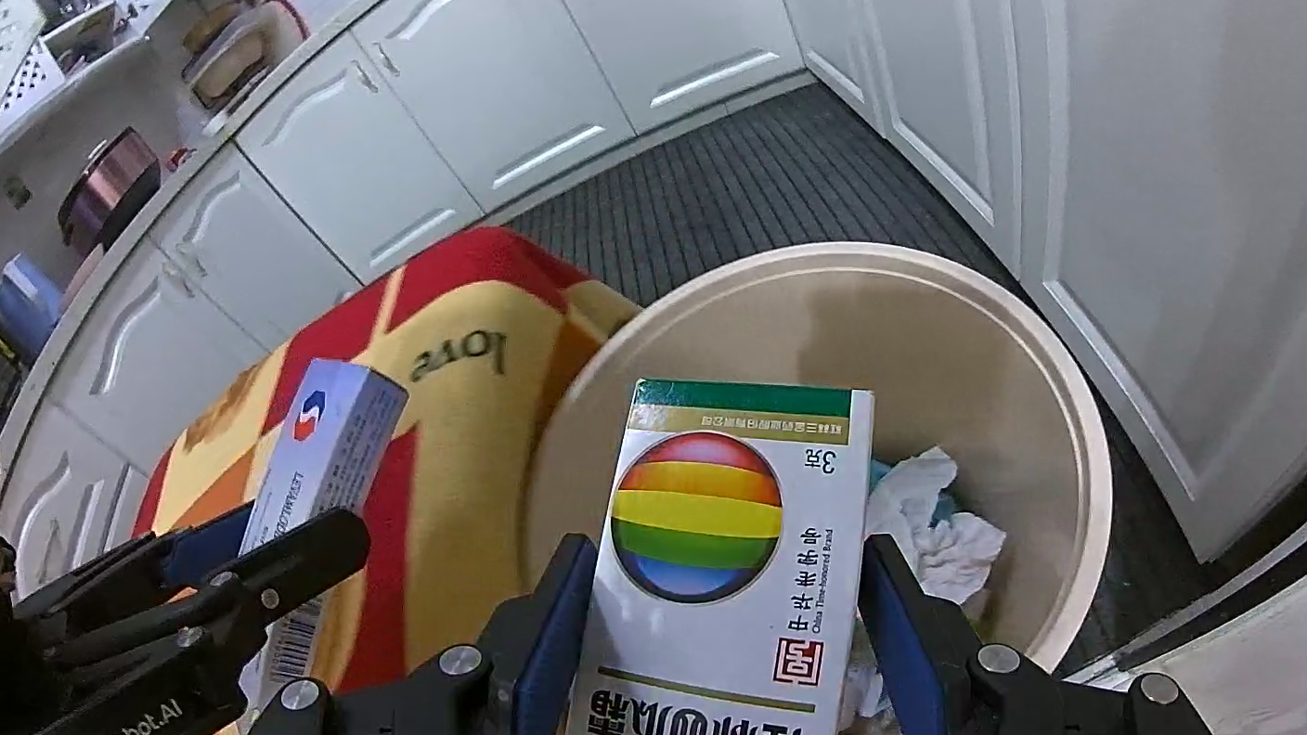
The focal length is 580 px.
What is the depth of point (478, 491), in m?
0.213
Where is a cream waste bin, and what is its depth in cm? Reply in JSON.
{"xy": [1075, 395], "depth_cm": 20.2}
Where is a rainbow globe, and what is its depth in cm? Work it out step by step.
Location: (697, 515)
Endpoints: (610, 517), (781, 517)
Apparent size = 781 - 610 = 171 px
True size: about 3.3 cm
Distance from the camera = focal length * true size / apparent size = 580 * 3.3 / 171 = 11.2 cm
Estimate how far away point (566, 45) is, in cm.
110.3
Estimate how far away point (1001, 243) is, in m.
0.705
